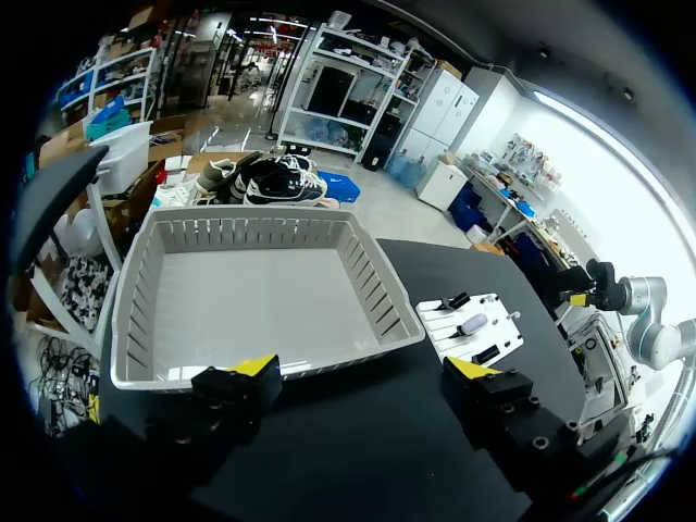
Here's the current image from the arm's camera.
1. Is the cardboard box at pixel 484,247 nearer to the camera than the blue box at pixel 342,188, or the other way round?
The blue box
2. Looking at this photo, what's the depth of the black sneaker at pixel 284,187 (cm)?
56.4 centimeters
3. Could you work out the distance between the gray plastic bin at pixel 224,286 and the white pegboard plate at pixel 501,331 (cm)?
55.1 centimeters
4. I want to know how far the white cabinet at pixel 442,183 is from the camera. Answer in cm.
268.2 centimeters
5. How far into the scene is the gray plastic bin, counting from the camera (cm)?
28.2 centimeters
